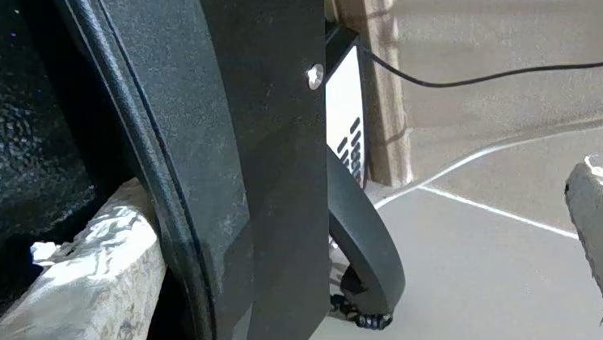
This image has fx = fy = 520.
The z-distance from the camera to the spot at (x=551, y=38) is 36.2 cm.
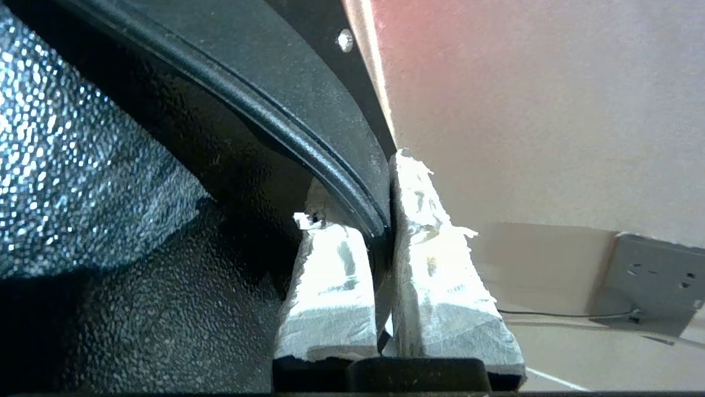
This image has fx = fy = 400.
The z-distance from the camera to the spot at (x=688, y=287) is 44.7 cm.
